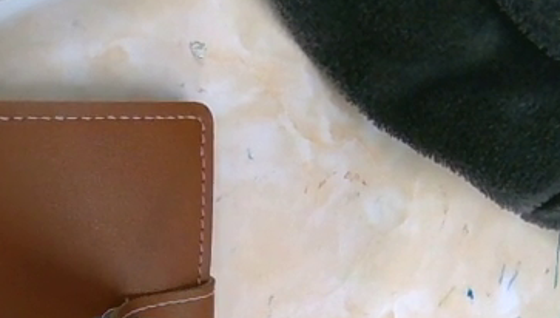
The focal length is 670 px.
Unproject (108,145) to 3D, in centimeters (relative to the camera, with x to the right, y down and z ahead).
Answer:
(-3.8, -0.3, 14.4)

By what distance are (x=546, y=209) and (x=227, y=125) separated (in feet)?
0.257

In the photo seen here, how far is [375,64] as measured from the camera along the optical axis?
17.3 centimetres

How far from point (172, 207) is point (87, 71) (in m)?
0.039

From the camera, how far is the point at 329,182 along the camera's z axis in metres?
0.197

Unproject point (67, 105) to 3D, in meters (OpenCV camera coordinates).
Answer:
(-0.045, -0.012, 0.139)

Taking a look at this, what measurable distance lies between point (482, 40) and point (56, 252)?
0.351 ft

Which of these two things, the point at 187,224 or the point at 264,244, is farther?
the point at 264,244

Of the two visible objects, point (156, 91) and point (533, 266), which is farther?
point (533, 266)

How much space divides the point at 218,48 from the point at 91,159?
0.049 m

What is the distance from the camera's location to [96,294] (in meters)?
0.146

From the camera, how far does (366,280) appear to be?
0.207 m

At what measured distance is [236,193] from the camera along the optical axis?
0.597ft

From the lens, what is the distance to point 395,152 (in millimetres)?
208

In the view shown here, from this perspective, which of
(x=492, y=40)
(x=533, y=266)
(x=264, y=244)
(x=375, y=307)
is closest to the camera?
(x=492, y=40)

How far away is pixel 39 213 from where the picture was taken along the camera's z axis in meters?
0.138

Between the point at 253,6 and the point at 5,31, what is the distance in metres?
0.064

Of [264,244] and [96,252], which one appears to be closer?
[96,252]

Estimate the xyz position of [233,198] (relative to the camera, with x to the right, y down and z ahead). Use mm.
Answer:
(-13, 11, 182)

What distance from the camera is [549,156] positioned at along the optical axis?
0.160 m

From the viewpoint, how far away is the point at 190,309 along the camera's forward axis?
0.157 metres

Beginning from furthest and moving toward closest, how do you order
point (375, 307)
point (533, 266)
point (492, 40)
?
point (533, 266) → point (375, 307) → point (492, 40)
